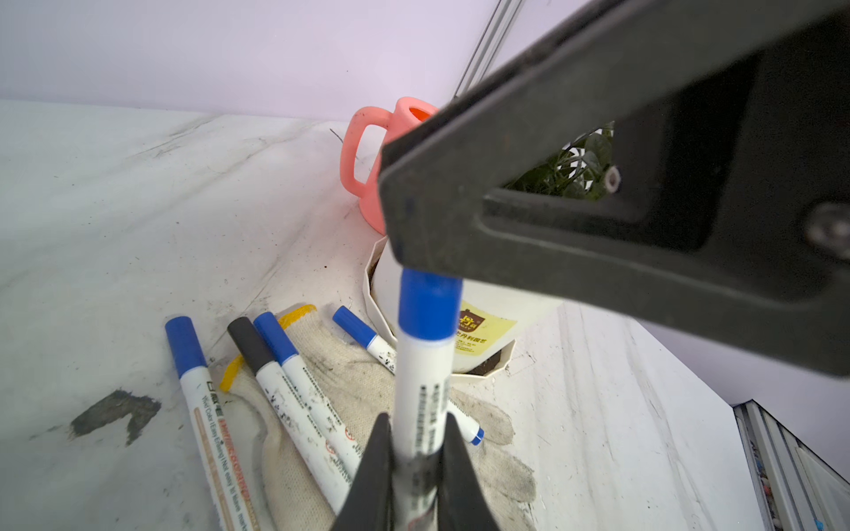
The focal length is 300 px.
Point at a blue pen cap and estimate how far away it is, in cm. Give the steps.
Position in the image: (346, 319)
Edge pixels: (336, 311), (371, 341)
Span in pixels = sqrt((371 - 336)**2 + (341 - 311)**2) = 46 px
True span ~ 3.4 cm
Depth = focal length * true span / span in pixels = 300 * 3.4 / 46 = 22.2 cm
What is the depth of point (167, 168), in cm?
26.4
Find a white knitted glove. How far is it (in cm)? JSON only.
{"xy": [355, 380], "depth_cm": 20.9}
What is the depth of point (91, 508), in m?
0.130
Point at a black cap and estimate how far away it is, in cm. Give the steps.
Position in the image: (255, 351)
Edge pixels: (236, 319), (264, 365)
Span in pixels = sqrt((264 - 236)**2 + (365 - 319)**2) = 54 px
True span ~ 3.3 cm
Depth = focal length * true span / span in pixels = 300 * 3.3 / 54 = 18.3 cm
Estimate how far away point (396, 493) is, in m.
0.065
